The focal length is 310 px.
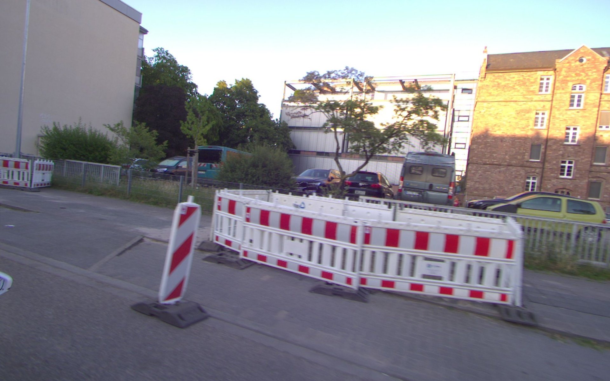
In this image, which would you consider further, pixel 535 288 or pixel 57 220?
pixel 57 220

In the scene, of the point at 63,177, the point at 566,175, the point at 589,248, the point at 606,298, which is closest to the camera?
the point at 606,298

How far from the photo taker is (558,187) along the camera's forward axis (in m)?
36.3

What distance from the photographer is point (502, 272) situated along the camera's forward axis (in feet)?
20.1

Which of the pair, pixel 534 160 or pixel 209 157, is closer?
pixel 209 157

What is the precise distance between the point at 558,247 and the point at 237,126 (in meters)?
41.5

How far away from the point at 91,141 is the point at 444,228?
17.0 meters

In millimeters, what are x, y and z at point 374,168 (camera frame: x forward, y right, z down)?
(45591, 9852, -4279)

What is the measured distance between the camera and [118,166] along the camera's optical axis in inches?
585

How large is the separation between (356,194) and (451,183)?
382cm

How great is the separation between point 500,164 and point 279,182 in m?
37.7

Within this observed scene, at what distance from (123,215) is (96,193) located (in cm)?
481

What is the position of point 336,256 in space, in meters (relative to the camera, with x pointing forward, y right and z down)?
(7.21, 0.69, 1.28)

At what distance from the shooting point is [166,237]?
6.85 metres

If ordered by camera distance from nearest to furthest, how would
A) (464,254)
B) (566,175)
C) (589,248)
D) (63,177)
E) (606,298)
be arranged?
(464,254) < (606,298) < (589,248) < (63,177) < (566,175)

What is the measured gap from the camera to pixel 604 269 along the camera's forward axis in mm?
6782

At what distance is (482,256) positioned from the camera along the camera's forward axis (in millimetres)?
4246

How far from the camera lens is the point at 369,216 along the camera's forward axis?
23.2ft

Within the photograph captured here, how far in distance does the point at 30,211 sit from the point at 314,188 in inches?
373

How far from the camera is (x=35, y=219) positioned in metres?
7.24

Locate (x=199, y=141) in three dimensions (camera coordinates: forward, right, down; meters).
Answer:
(13.90, -4.72, -2.47)

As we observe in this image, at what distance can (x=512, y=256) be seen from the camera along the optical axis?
13.7ft

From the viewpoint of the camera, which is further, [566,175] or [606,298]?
[566,175]
